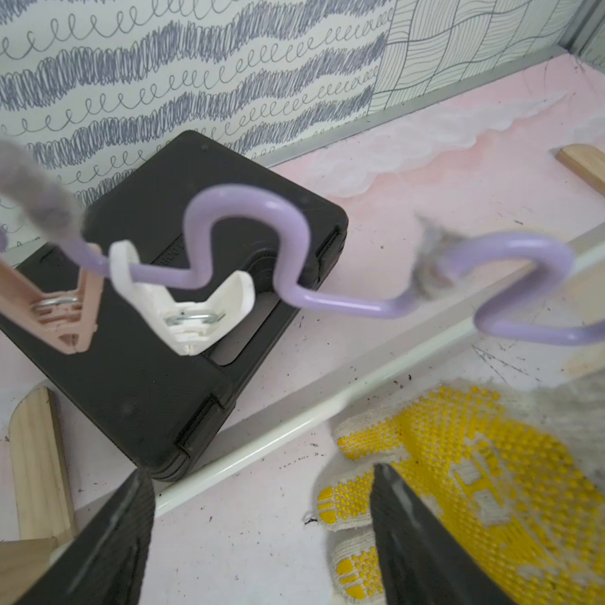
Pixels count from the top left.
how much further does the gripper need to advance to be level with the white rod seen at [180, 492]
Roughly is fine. 0.08 meters
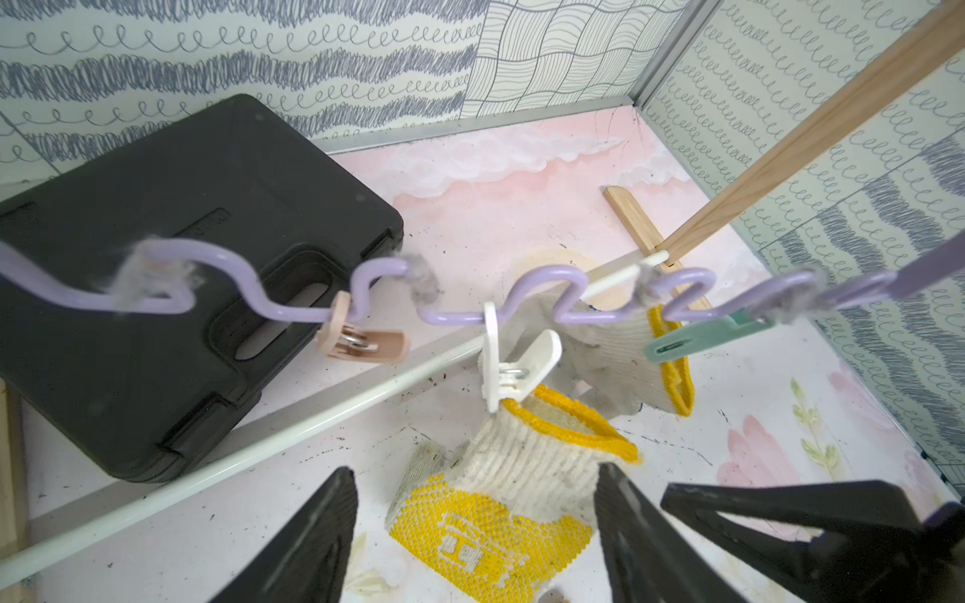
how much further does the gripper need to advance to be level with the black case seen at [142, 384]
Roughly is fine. 0.09 meters
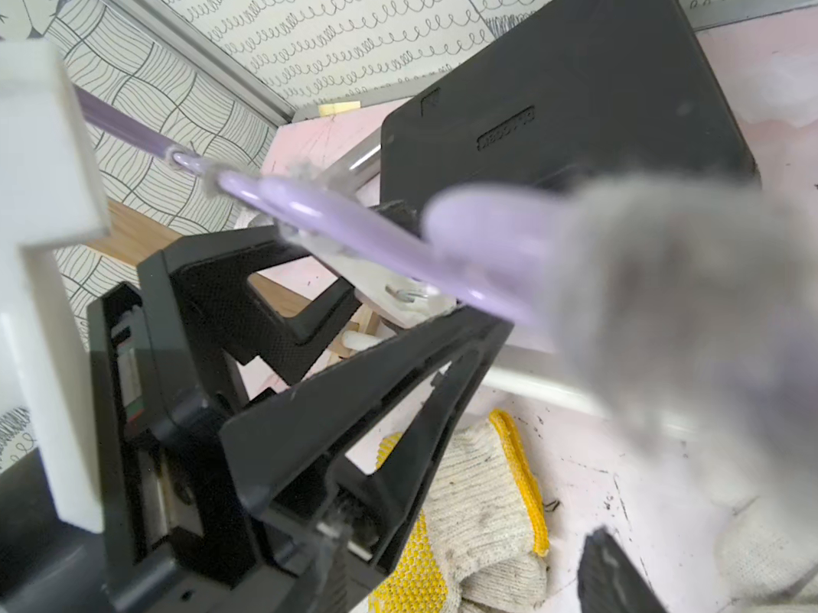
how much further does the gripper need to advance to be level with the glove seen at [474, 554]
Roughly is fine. 0.13 meters
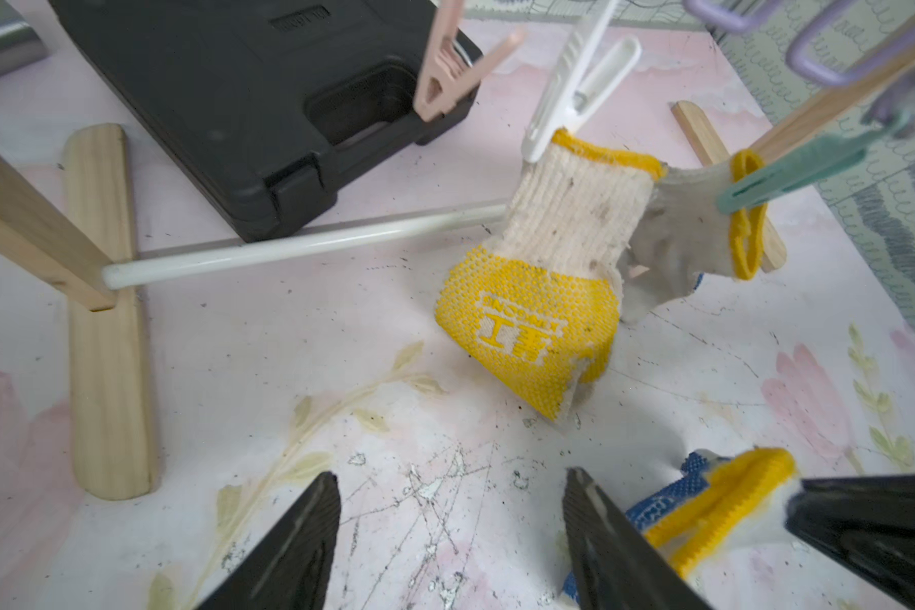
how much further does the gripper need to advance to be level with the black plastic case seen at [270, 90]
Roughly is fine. 0.18 meters
